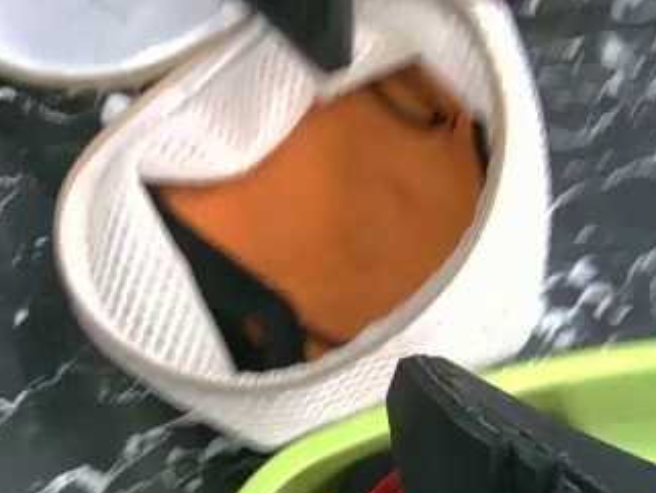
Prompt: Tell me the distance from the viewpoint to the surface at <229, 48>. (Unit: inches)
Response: 12.9 in

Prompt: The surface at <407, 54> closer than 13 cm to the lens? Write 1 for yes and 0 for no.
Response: 0

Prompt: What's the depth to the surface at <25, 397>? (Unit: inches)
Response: 13.3 in

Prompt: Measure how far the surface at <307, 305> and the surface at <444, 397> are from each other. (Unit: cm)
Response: 18.6 cm

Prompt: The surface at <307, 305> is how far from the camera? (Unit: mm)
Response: 310 mm

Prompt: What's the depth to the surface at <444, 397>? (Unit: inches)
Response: 4.9 in

